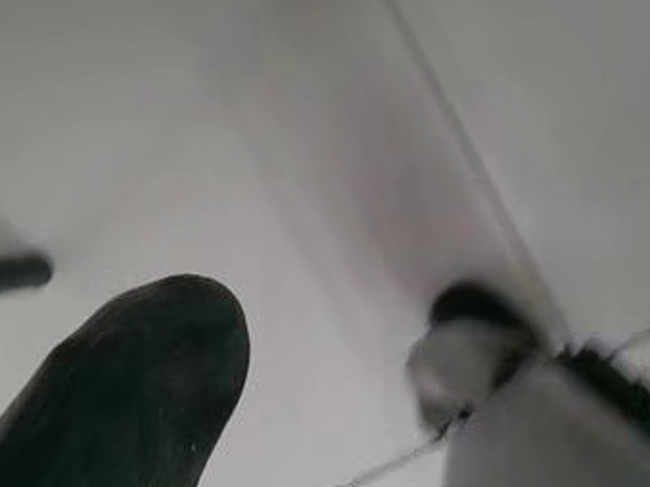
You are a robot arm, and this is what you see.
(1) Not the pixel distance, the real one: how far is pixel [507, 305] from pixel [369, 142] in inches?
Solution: ~6.7 inches
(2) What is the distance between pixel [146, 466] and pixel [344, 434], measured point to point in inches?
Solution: ~22.8 inches
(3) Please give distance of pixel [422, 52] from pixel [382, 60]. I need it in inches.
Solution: ~1.3 inches
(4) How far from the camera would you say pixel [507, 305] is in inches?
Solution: ~24.2 inches
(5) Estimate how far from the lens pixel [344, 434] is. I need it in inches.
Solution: ~25.0 inches
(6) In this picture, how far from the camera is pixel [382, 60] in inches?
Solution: ~24.6 inches
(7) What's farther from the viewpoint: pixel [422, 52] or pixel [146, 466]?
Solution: Pixel [422, 52]
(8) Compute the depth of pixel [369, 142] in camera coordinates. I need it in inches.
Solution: ~24.7 inches
